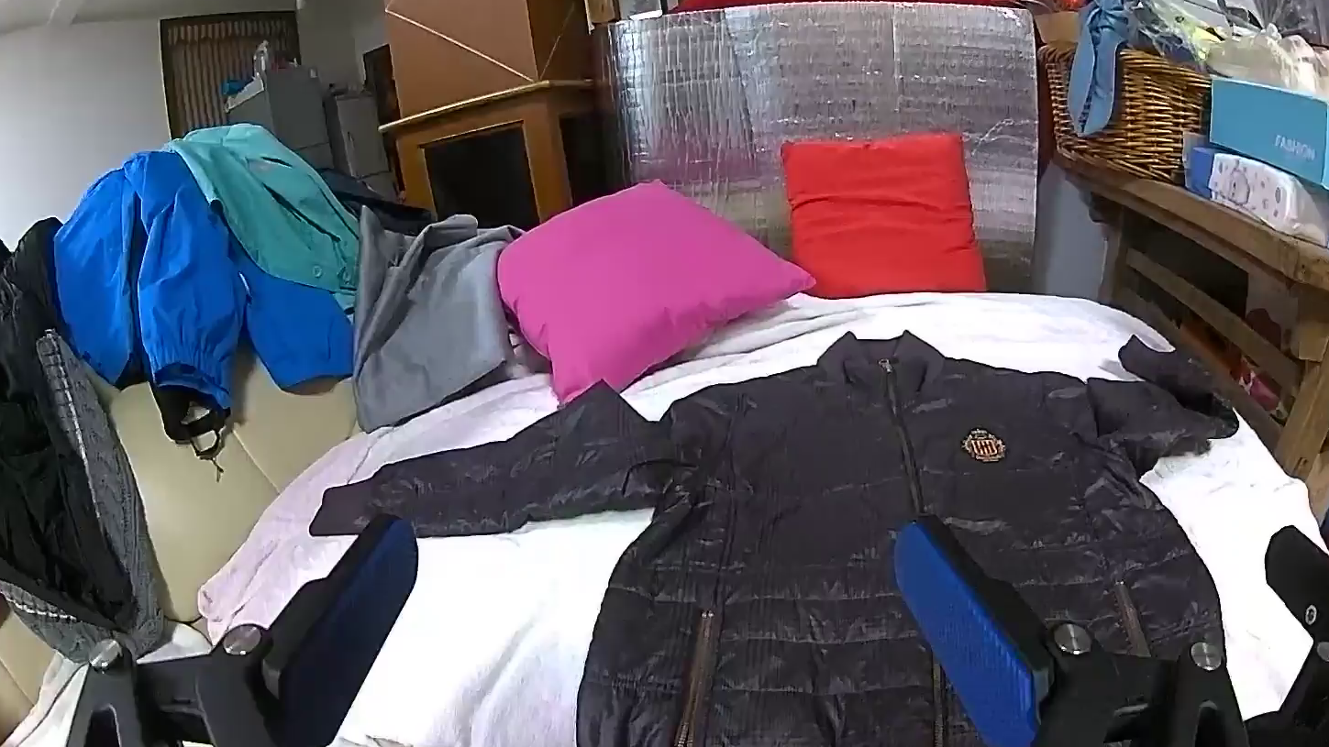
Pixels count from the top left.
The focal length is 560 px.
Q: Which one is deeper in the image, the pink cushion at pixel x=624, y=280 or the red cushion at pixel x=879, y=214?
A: red cushion
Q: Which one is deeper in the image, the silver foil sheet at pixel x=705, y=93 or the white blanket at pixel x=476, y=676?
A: silver foil sheet
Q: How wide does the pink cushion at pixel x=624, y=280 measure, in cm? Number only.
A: 37.1
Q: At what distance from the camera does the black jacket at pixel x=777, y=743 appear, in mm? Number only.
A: 298
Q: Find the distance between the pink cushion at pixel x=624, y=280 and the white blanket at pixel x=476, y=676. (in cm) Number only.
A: 56.8
